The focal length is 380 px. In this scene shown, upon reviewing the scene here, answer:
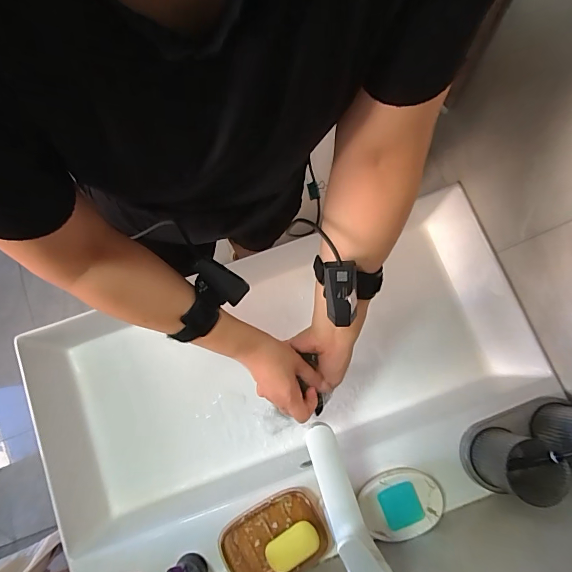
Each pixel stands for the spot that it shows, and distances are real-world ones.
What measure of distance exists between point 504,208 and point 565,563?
0.45m

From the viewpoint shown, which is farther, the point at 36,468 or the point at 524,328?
the point at 36,468

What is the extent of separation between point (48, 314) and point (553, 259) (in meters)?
1.57

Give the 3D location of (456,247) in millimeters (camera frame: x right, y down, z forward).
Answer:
(304, -70, 721)

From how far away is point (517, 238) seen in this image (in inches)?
24.35

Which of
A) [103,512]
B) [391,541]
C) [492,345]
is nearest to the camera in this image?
[391,541]

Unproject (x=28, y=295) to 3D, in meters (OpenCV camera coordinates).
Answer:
(-1.023, 0.036, 1.387)

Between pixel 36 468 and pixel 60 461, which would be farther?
pixel 36 468

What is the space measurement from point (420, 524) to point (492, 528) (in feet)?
0.29

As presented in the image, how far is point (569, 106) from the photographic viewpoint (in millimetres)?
464

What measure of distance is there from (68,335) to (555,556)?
2.500 feet

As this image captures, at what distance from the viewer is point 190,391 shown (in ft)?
2.29

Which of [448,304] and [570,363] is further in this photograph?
[448,304]

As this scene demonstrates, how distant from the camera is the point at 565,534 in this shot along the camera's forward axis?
0.46 metres

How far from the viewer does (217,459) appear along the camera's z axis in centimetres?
65.8

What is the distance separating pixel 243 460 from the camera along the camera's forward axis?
2.176ft

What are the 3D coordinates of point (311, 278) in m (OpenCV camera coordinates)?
(0.040, -0.014, 0.688)

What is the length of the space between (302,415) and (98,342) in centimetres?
42.2

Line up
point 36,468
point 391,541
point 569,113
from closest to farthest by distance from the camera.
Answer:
point 569,113
point 391,541
point 36,468

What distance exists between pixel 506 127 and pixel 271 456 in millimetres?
620

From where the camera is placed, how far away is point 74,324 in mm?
689

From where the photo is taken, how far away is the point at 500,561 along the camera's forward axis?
46.0 centimetres

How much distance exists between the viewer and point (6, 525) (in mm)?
1267
